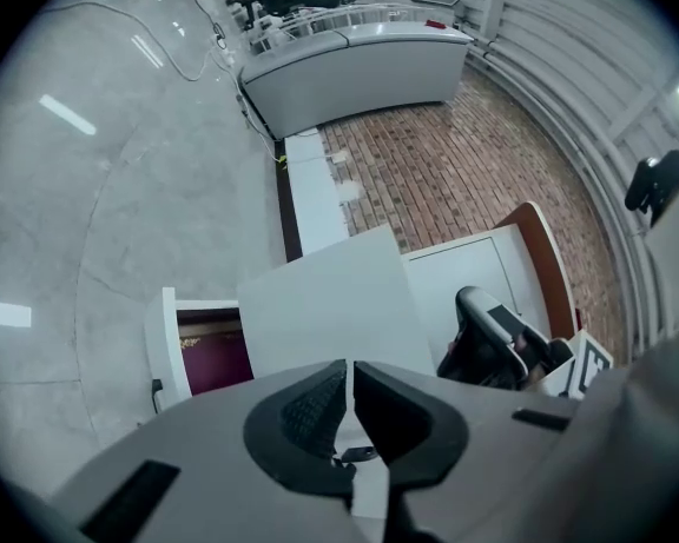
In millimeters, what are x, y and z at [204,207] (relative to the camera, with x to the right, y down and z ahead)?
(-397, -186, 442)

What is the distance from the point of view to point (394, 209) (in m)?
0.93

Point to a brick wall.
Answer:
[446, 160]

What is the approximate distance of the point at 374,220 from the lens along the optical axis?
0.94 metres

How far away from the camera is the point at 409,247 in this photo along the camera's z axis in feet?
2.85

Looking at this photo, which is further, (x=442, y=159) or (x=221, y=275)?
(x=442, y=159)

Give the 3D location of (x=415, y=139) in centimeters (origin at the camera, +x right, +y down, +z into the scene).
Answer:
(50.8, -90.8, 99.5)

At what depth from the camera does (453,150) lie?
927 mm

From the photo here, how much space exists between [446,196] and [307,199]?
0.81m

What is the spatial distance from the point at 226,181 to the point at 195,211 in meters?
0.24

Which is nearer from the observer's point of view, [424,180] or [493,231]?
[493,231]

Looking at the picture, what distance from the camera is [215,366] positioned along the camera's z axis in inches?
9.01

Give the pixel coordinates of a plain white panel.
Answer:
(327, 310)

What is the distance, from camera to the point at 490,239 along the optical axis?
0.902 feet

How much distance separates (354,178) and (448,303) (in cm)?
98.1

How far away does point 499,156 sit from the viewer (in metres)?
0.85

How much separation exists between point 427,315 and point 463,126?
1.56 meters

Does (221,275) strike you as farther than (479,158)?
No

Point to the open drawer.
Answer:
[162,333]

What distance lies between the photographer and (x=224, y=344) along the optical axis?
0.853 ft
